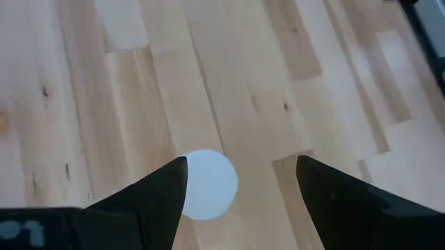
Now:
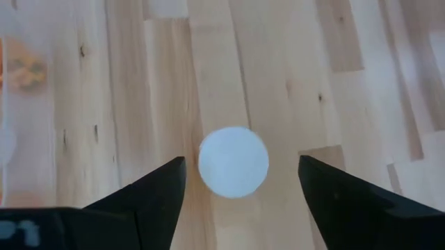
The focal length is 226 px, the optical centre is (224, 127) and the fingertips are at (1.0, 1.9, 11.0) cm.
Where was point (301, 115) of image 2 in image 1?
[270, 126]
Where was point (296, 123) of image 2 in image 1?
[266, 134]
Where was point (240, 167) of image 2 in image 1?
[210, 188]
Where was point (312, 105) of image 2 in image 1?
[279, 114]
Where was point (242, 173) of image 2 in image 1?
[212, 195]
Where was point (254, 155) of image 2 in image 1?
[221, 175]
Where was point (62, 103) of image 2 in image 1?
[29, 146]
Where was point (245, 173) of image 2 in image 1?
[215, 194]
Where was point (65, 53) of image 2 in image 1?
[27, 95]
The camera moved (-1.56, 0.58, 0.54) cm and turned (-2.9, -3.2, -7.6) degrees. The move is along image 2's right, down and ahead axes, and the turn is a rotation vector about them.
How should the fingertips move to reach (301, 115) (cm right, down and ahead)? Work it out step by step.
In image 1: (270, 126)
Lens distortion: small
Without the rotation = (270, 126) rotated by (2.9, 3.2, 7.6) degrees = (284, 122)
Parallax in x = 284 - 301 = -17 px
Pixels from centre = 284 - 224 = 60 px
Depth = (focal length * move right - pixels from centre * move ahead) / parallax = (226 * (-1.56) - 60 * 0.54) / (-17) = (-352.56 - 32.4) / (-17) = -384.96 / (-17) = 22.6 cm
Right of the camera = (x - centre x) * depth / focal length = (301 - 224) * 22.6 / 226 = 7.7 cm
Down from the camera = (y - centre y) * depth / focal length = (115 - 127) * 22.6 / 226 = -1.2 cm
Offset = (right, down, depth) - fingertips = (7.7, -1.2, 22.6) - (1.0, 1.9, 11.0) = (6.7, -3.1, 11.6) cm
Between the fingers? no
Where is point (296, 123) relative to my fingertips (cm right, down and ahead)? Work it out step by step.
In image 1: (266, 134)
Lens distortion: small
Without the rotation = (266, 134) rotated by (2.9, 3.2, 7.6) degrees = (279, 129)
Parallax in x = 279 - 296 = -17 px
Pixels from centre = 279 - 224 = 55 px
Depth = (focal length * move right - pixels from centre * move ahead) / parallax = (226 * (-1.56) - 55 * 0.54) / (-17) = (-352.56 - 29.7) / (-17) = -382.26 / (-17) = 22.5 cm
Right of the camera = (x - centre x) * depth / focal length = (296 - 224) * 22.5 / 226 = 7.2 cm
Down from the camera = (y - centre y) * depth / focal length = (123 - 127) * 22.5 / 226 = -0.4 cm
Offset = (right, down, depth) - fingertips = (7.2, -0.4, 22.5) - (1.0, 1.9, 11.0) = (6.2, -2.3, 11.5) cm
Between the fingers? no
